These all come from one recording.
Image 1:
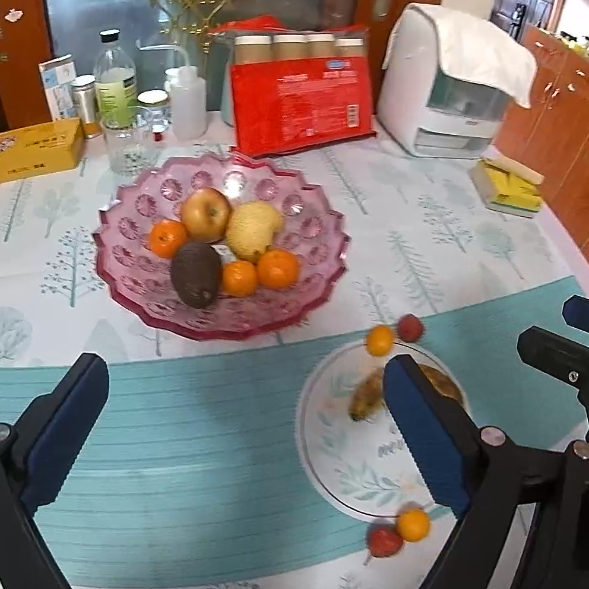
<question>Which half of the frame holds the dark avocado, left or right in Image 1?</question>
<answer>left</answer>
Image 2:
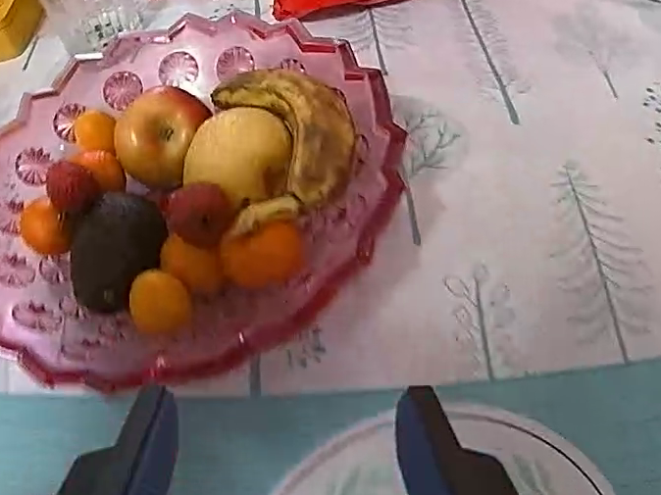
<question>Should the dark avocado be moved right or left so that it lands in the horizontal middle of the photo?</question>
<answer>right</answer>
